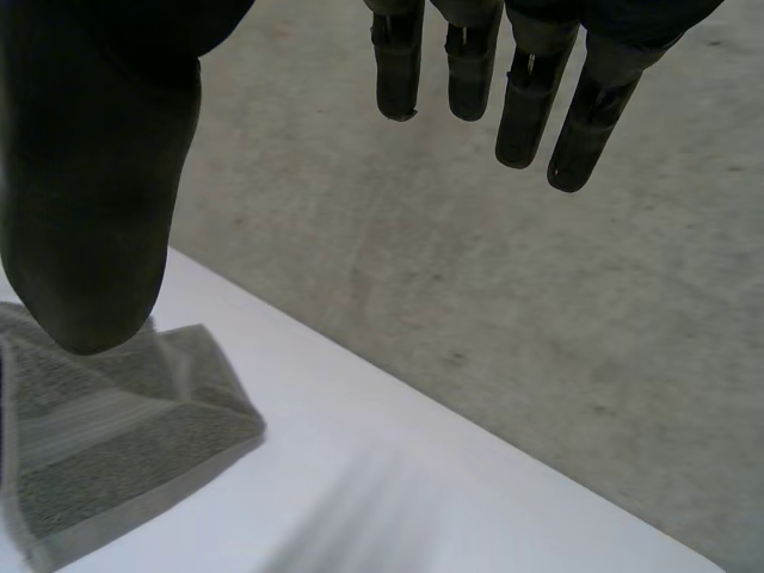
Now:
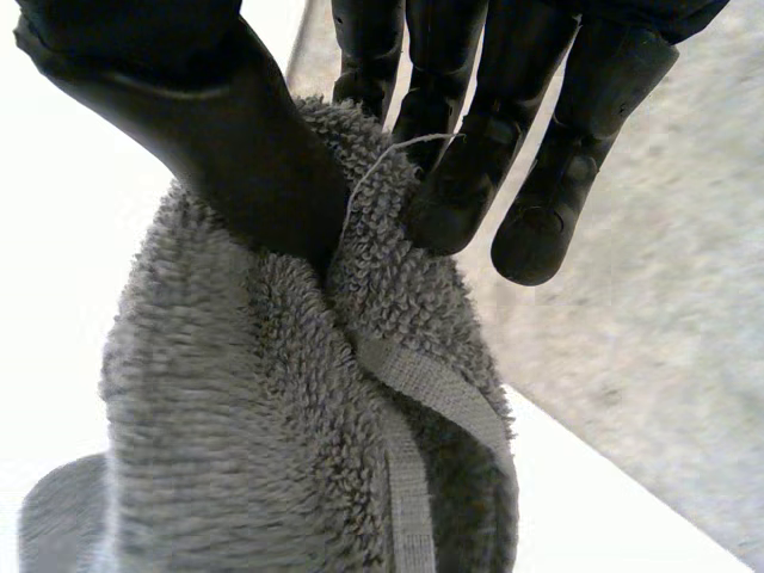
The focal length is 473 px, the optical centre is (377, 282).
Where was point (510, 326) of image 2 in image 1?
[368, 308]
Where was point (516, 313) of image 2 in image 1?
[372, 295]
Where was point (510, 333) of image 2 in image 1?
[369, 315]
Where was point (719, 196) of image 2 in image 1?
[525, 187]
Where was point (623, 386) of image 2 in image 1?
[467, 349]
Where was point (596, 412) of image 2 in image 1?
[446, 374]
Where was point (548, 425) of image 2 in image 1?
[408, 392]
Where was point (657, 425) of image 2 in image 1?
[493, 377]
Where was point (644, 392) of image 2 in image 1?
[482, 351]
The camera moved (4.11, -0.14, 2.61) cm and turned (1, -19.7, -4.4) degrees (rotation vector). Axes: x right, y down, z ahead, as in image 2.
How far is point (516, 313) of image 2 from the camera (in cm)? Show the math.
Match in image 1: (372, 295)
Lens distortion: small
Without the rotation = (372, 295) rotated by (-1, 19.7, 4.4) degrees = (539, 310)
Parallax in x = 539 - 516 = 23 px
Pixels from centre = 539 - 377 = 162 px
Depth = (focal length * move right - pixels from centre * move ahead) / parallax = (473 * 4.11 - 162 * 2.61) / 23 = (1944.03 - 422.82) / 23 = 1521.21 / 23 = 66.1 cm
